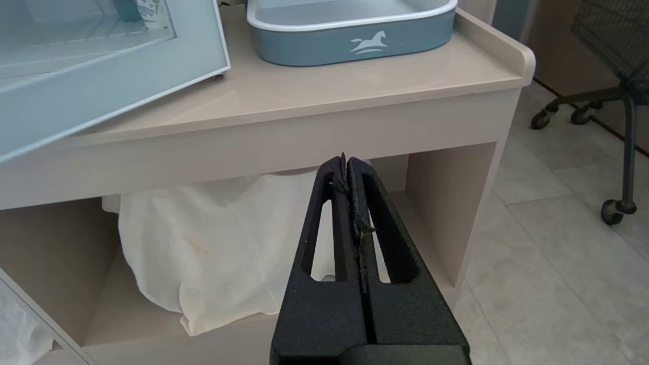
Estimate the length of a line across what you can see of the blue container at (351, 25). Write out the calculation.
Actual size ≈ 31.5 cm
Edges: (250, 25), (453, 25)
Size in pixels = 453 − 250 = 203 px
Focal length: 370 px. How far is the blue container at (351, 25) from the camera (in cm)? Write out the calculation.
Distance = focal length × actual size ÷ size in pixels = 370 × 31.5 ÷ 203 = 57.4 cm
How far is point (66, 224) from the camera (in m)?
0.77
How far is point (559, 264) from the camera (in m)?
1.28
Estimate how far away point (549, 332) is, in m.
1.12
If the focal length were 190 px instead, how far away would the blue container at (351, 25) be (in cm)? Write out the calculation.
Distance = focal length × actual size ÷ size in pixels = 190 × 31.5 ÷ 203 = 29.5 cm
